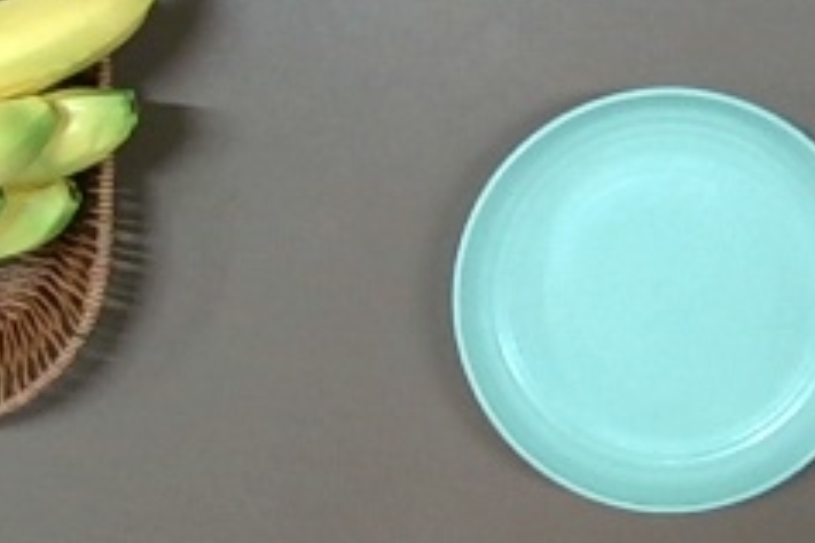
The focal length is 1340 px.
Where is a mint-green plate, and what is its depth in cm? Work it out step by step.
Position in the image: (665, 256)
Endpoints: (668, 91), (668, 510)
Apparent size = 510 - 91 = 419 px
Physical size ≈ 19.7 cm
Depth = focal length × physical size / apparent size = 1340 × 19.7 / 419 = 63.0 cm
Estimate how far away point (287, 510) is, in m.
0.67
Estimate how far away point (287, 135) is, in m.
0.64
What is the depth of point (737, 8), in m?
0.61
